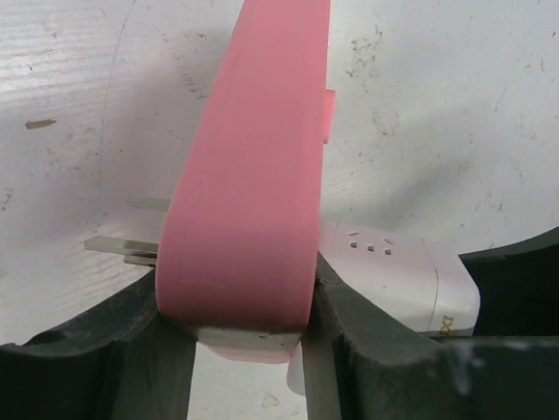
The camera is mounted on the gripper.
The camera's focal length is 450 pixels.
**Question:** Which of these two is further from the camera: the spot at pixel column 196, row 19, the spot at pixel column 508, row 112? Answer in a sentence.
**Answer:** Looking at the spot at pixel column 196, row 19 and the spot at pixel column 508, row 112, the one further back is the spot at pixel column 508, row 112.

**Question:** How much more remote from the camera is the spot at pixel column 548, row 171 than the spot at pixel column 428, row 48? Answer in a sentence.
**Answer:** The range offset of the spot at pixel column 548, row 171 beyond the spot at pixel column 428, row 48 is 3.8 inches.

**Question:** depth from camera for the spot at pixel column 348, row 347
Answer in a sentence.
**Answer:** The spot at pixel column 348, row 347 appears at a camera distance of 2.6 inches.

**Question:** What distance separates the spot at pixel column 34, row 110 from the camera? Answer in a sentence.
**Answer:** The distance between the lens and the spot at pixel column 34, row 110 is 7.8 inches.

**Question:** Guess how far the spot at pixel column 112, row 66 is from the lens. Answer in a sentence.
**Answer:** The scene depth at the spot at pixel column 112, row 66 is 8.3 inches.

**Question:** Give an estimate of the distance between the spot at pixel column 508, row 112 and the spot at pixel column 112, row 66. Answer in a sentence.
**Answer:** The straight-line distance between the spot at pixel column 508, row 112 and the spot at pixel column 112, row 66 is 12.1 inches.

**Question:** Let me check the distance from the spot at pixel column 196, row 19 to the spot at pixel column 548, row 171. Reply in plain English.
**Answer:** Straight-line distance, the spot at pixel column 196, row 19 to the spot at pixel column 548, row 171: 13.4 inches.

